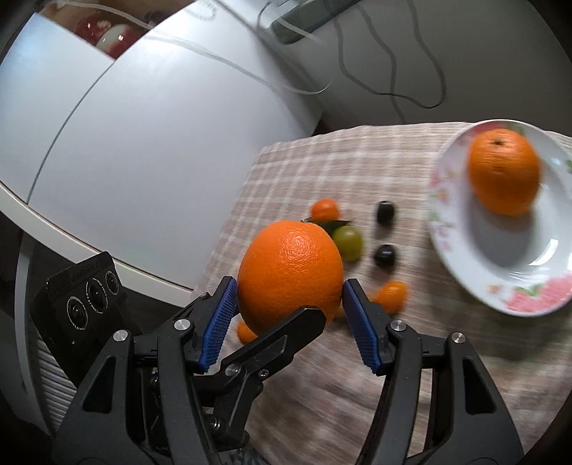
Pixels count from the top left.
Q1. Which has the larger depth value, the green grape seen at (x=347, y=240) or the large orange seen at (x=289, y=271)?
A1. The green grape.

Q2. The surface at (x=181, y=77) or the surface at (x=107, y=293), farther from camera?
A2. The surface at (x=181, y=77).

Q3. The surface at (x=324, y=269) and the surface at (x=227, y=258): which of them is farther from the lens?
A3. The surface at (x=227, y=258).

Q4. Checking: how far is the surface at (x=153, y=100) from my camera right now (m)?
A4. 0.319 m.

Q5. In this picture, how far from the camera is the surface at (x=205, y=286) (m)?
A5. 0.377 m.

Q6. How long would a straight line from the large orange seen at (x=289, y=271) to the green grape seen at (x=347, y=240) be (m)?
A6. 0.115 m.

